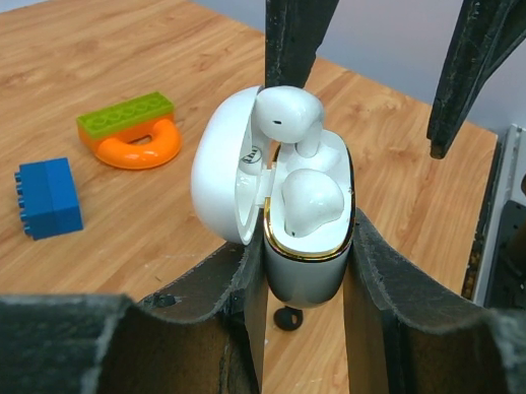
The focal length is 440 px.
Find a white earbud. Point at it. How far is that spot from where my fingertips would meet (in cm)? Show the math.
Where the fingertips would meet: pixel (309, 216), depth ≈ 14.9 cm
White earbud: pixel (313, 198), depth ≈ 10.3 cm
Ahead = object depth − fingertip depth = 10.3 − 14.9 = -4.6 cm
Right of the fingertips ≈ 0.1 cm
Down from the fingertips ≈ -1.0 cm
Total distance = √(ahead² + right² + down²) = √((-4.6)² + 0.1² + (-1.0)²) = 4.7 cm
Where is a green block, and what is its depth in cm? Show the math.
Position in the image: (148, 107)
Edges: (84, 129), (170, 100)
Size in pixels = √((170 − 84)² + (129 − 100)²) = 91 px
Physical size ≈ 9.4 cm
Distance from the camera = focal length × physical size / size in pixels = 440 × 9.4 / 91 = 45.5 cm
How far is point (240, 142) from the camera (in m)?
0.103
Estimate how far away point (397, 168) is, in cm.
55.3
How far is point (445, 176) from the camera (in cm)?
56.4
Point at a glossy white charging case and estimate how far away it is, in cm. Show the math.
Position in the image: (238, 181)
Edges: (198, 148), (349, 243)
Size in pixels = √((349 − 198)² + (243 − 148)²) = 178 px
Physical size ≈ 4.2 cm
Distance from the camera = focal length × physical size / size in pixels = 440 × 4.2 / 178 = 10.4 cm
